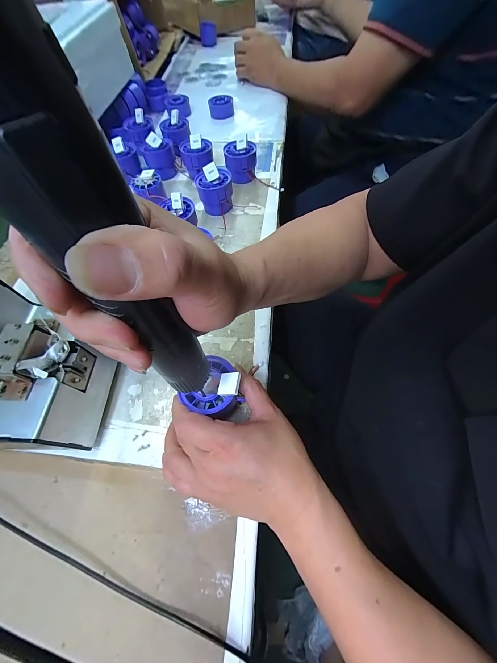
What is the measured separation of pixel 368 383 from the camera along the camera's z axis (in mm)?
270

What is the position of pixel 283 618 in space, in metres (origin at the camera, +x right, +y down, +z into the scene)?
(0.095, 0.779, 0.705)

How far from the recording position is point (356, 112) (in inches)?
21.23

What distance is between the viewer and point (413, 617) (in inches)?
6.84

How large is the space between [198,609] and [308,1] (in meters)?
1.401

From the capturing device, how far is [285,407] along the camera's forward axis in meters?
0.511

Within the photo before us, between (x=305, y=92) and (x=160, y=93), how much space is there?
1.157ft

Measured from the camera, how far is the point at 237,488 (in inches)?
7.95

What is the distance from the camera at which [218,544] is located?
22.0cm

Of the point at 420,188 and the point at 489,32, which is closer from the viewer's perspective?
the point at 420,188

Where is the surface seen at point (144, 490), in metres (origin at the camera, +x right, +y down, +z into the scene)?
(-0.098, 0.148, 0.243)

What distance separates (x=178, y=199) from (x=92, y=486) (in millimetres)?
356

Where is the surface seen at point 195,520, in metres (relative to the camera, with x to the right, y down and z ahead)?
(-0.047, 0.167, 0.230)

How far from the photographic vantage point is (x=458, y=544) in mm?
186

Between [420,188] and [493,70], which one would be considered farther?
[493,70]

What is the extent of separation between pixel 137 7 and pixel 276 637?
1.760 metres

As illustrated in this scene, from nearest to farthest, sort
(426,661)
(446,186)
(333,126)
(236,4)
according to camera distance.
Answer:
(426,661)
(446,186)
(333,126)
(236,4)

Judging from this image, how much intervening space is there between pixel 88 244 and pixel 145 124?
0.586m

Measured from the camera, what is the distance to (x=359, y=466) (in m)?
0.275

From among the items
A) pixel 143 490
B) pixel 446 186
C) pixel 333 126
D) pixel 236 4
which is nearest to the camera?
pixel 446 186

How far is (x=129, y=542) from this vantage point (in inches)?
8.80

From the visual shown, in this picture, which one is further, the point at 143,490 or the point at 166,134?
the point at 166,134

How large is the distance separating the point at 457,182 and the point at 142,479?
14.48 inches
